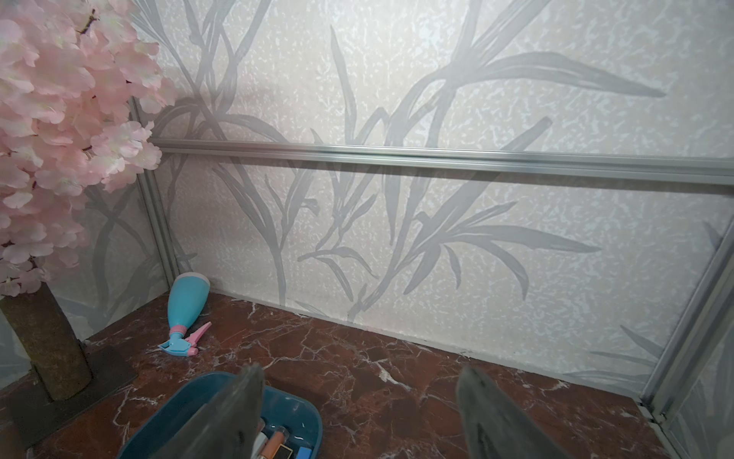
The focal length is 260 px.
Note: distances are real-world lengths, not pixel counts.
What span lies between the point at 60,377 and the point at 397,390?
0.589 meters

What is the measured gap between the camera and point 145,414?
0.440 m

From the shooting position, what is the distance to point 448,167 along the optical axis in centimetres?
45.5

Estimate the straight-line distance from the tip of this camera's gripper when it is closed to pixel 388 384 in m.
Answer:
0.459

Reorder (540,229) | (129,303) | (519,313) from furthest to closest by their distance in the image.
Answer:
(129,303), (519,313), (540,229)

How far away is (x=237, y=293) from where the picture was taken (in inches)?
30.60

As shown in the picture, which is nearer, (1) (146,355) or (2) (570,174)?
(2) (570,174)

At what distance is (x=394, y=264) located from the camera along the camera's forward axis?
1.933 feet

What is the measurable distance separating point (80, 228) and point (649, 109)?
2.840 feet

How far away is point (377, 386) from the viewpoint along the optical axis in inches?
19.29

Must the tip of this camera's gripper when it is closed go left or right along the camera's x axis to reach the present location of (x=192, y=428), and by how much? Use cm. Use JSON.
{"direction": "left", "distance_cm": 4.2}

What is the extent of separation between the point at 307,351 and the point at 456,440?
31.4 centimetres

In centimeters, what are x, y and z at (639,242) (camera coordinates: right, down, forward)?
(47.2, 1.8, 43.2)

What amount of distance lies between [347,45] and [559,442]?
715 mm

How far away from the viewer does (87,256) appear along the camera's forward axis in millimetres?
633

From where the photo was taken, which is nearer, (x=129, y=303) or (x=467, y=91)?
(x=467, y=91)

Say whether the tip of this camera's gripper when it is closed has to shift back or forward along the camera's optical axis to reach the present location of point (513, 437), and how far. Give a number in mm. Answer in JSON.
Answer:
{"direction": "back", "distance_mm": 32}

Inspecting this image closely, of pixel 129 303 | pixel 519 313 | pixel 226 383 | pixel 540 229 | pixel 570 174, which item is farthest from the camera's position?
pixel 129 303

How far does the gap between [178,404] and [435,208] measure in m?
0.540

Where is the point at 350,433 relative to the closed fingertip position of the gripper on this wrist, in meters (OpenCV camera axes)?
(-0.013, 0.253, 0.319)

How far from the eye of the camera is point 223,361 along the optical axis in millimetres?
539

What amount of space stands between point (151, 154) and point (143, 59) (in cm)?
11.4

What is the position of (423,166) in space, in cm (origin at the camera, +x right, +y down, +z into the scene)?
(11.8, -10.9, 46.8)

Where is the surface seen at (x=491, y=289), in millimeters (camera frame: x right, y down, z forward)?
(277, 114, 535)

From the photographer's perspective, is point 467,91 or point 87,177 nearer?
point 87,177

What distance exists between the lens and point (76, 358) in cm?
45.8

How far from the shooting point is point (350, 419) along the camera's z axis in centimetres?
43.5
